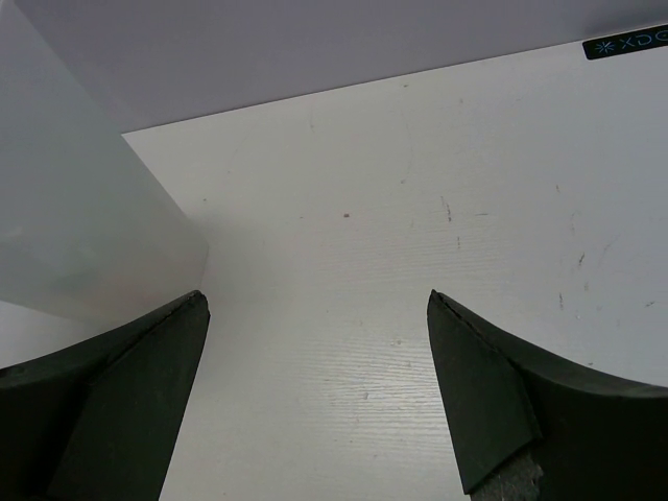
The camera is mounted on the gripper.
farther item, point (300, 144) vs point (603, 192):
point (300, 144)
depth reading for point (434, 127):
482mm
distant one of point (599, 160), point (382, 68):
point (382, 68)
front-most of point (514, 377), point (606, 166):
point (514, 377)
